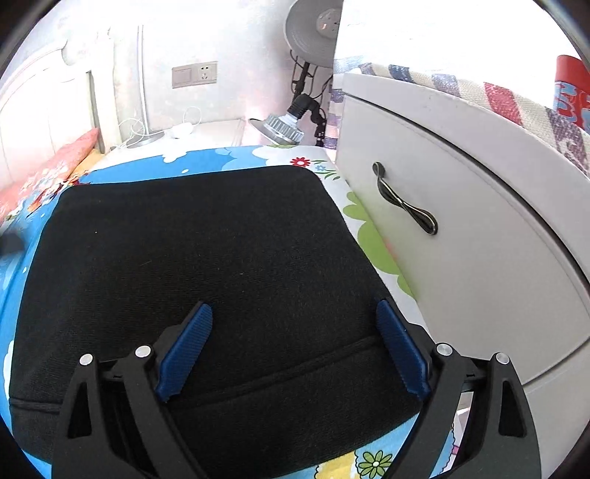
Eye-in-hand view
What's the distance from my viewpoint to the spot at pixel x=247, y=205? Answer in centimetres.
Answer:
15.6 cm.
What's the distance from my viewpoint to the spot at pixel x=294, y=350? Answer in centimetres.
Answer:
9.5 cm.
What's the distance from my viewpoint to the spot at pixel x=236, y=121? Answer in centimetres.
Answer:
70.9 cm.
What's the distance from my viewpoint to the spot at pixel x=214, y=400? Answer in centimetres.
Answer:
7.5 cm.
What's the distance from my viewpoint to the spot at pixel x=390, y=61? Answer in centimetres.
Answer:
21.1 cm.
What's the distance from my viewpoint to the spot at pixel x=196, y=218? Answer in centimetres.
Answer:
14.6 cm.
